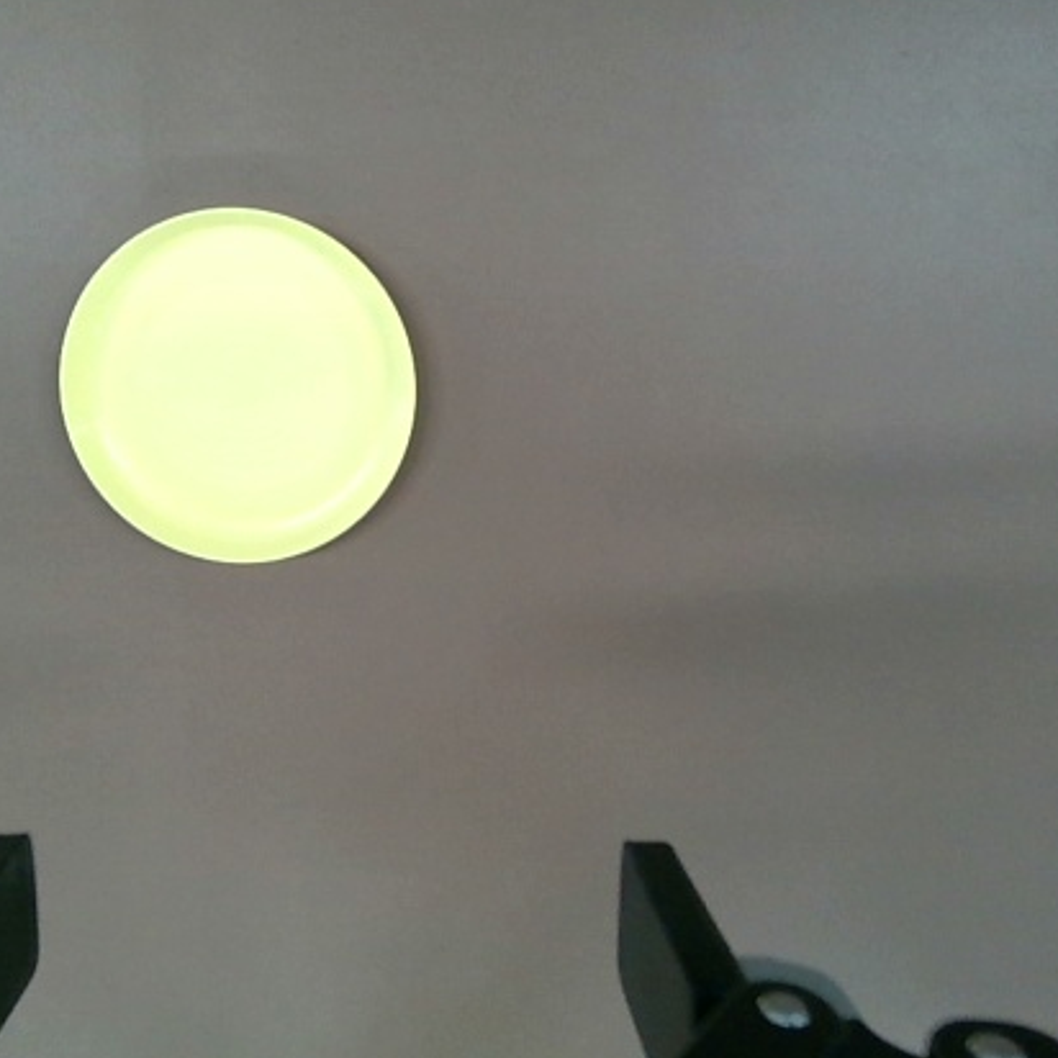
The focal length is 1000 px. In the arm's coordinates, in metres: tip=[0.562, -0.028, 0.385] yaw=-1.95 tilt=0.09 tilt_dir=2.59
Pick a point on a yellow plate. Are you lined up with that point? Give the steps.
Yellow plate: pixel (234, 347)
Where the gripper would land: (387, 475)
Gap right in the picture: about -0.079 m
Gap up in the picture: about 0.069 m
Picture right, in the arm's axes = (cos(yaw), sin(yaw)) = (cos(-1.95), sin(-1.95)) = (-0.370, -0.929)
Picture up, in the arm's axes = (-sin(yaw), cos(yaw)) = (0.929, -0.370)
Move = gap right * picture right + gap up * picture up = -0.079 * (-0.370, -0.929) + 0.069 * (0.929, -0.370) = (0.093, 0.048) m
New position = tip + move = (0.562, -0.028) + (0.093, 0.048) = (0.655, 0.020) m
Length of the move = sqrt(0.093^2 + 0.048^2) = 0.105 m
Lined up (within 0.02 m)? 0.105 >= 0.02, so no
